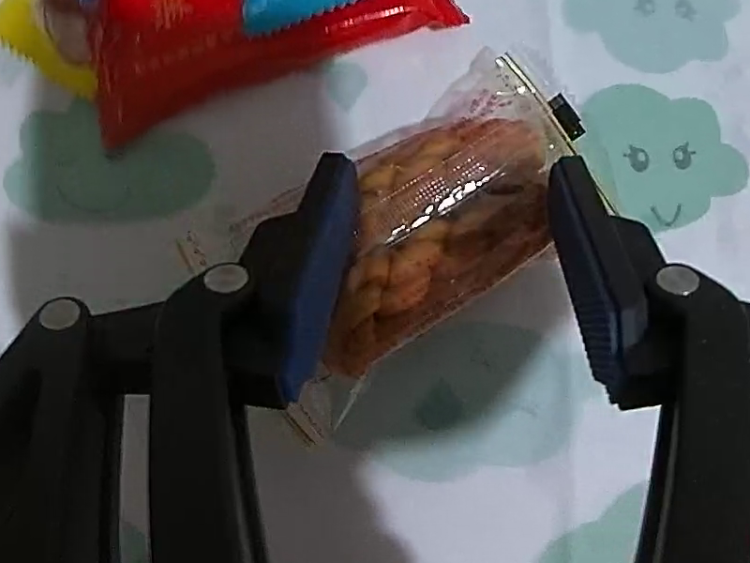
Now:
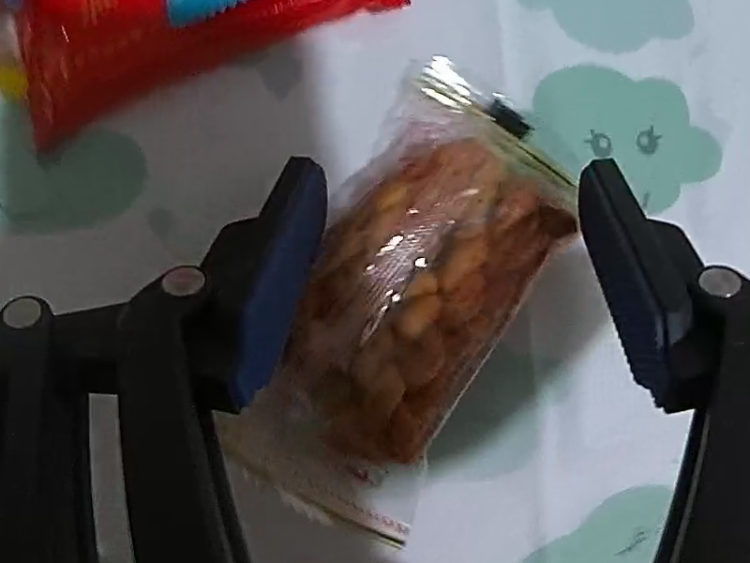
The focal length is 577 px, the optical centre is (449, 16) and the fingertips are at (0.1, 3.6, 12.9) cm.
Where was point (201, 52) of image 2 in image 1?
[271, 59]
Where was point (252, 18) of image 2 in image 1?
[323, 31]
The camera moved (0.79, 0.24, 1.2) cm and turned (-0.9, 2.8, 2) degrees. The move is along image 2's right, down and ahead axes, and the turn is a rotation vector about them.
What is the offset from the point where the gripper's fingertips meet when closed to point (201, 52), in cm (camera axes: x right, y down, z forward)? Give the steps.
Match in image 1: (271, 59)
Lens distortion: too large to triangulate
Depth by eye ~ 13.4 cm
Right of the camera ~ -6.2 cm
Down from the camera ~ 0.9 cm
Offset = (right, down, depth) - fingertips = (-6.2, 0.9, 13.4) - (0.1, 3.6, 12.9) = (-6.3, -2.7, 0.5) cm
Would the fingertips close on that exact spot? no
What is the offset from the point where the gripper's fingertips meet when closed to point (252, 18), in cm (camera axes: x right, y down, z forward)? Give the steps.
Match in image 1: (323, 31)
Lens distortion: too large to triangulate
Depth by eye ~ 13.5 cm
Right of the camera ~ -4.8 cm
Down from the camera ~ 0.0 cm
Offset = (right, down, depth) - fingertips = (-4.8, 0.0, 13.5) - (0.1, 3.6, 12.9) = (-4.9, -3.6, 0.6) cm
Would the fingertips close on that exact spot? no
